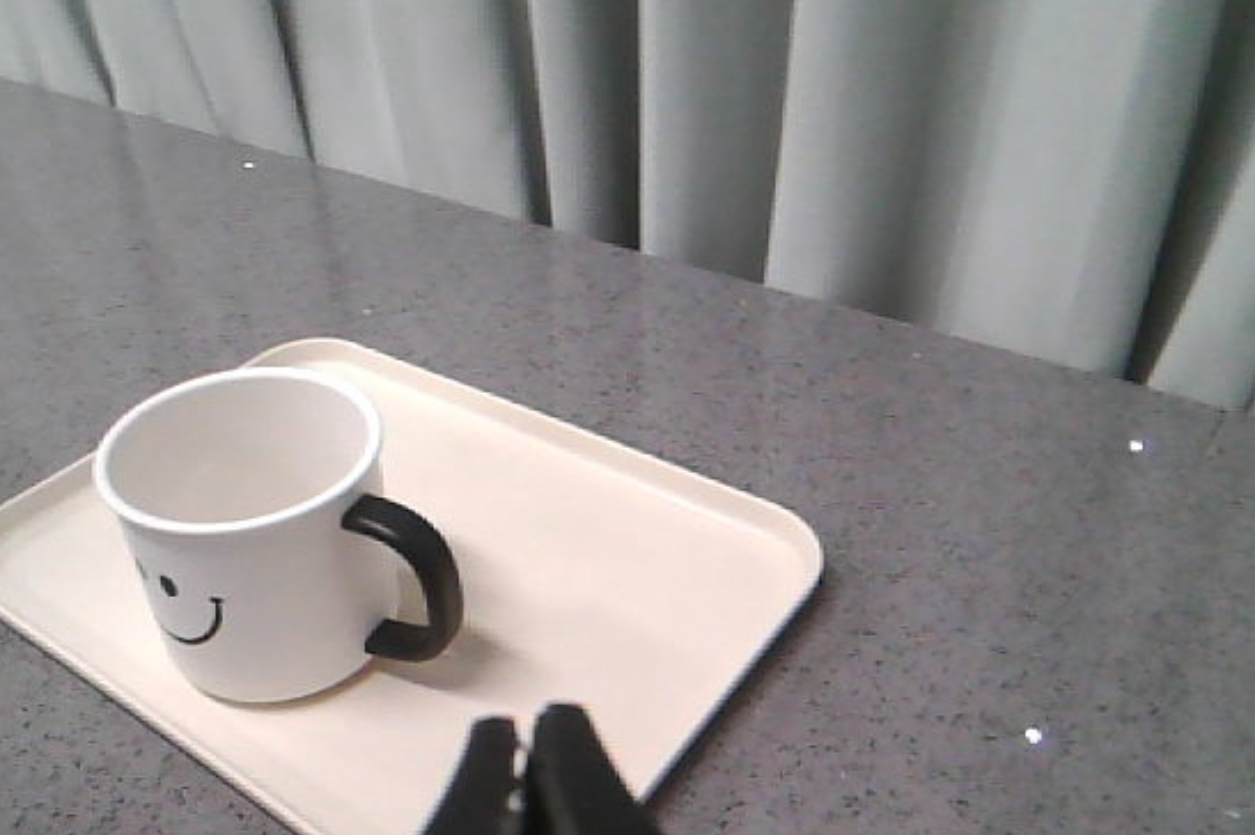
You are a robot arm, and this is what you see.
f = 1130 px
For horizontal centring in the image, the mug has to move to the right.
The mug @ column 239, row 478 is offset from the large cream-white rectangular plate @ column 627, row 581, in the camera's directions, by 148 millimeters left, 40 millimeters up and 17 millimeters back.
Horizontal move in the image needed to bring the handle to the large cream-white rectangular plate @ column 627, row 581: right.
